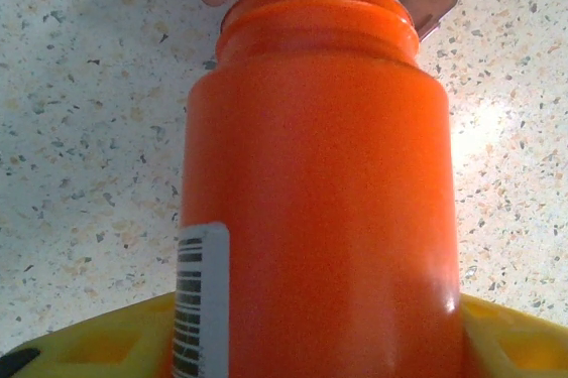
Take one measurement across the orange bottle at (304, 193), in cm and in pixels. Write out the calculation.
Real size ≈ 4.8 cm
Opposite edges: (183, 193), (452, 193)
Size in pixels = 452 − 183 = 269 px
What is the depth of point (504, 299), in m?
0.16
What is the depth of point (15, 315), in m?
0.13
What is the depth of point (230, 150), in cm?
6.2
